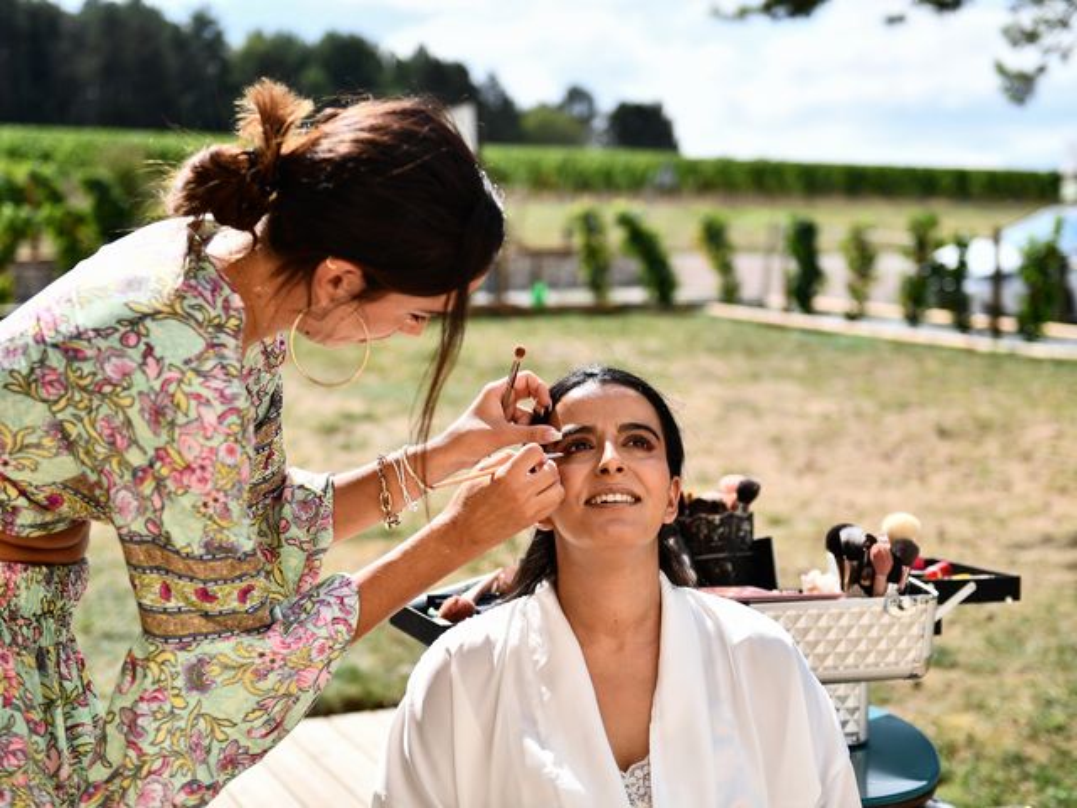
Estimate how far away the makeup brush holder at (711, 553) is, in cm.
317.2
